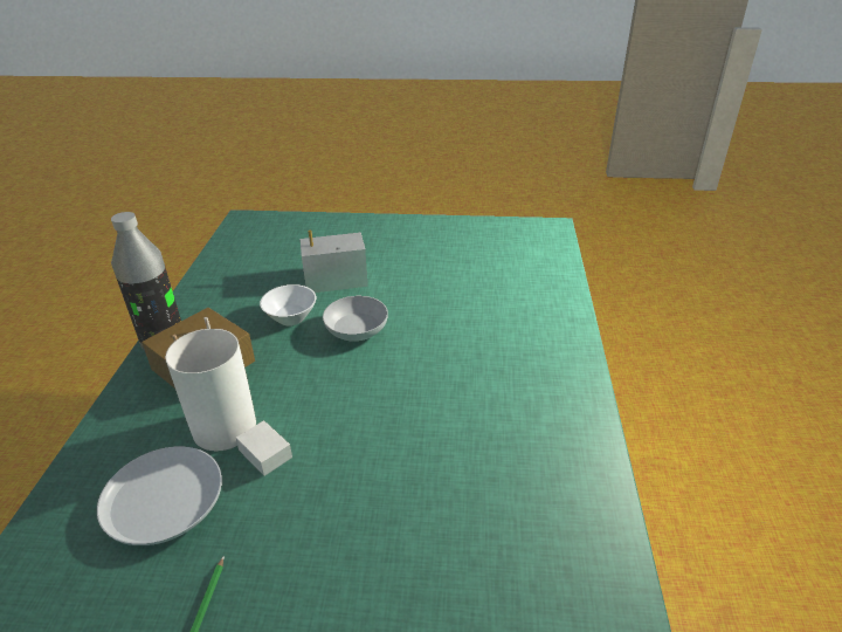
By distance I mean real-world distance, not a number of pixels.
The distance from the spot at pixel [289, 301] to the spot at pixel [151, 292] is 21.5 centimeters.
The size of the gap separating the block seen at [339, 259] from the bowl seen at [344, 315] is 7.0 centimeters.
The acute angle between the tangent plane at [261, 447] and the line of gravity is 90 degrees.
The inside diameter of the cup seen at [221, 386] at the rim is 8.0 centimeters.
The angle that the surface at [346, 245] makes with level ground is 1 degree.
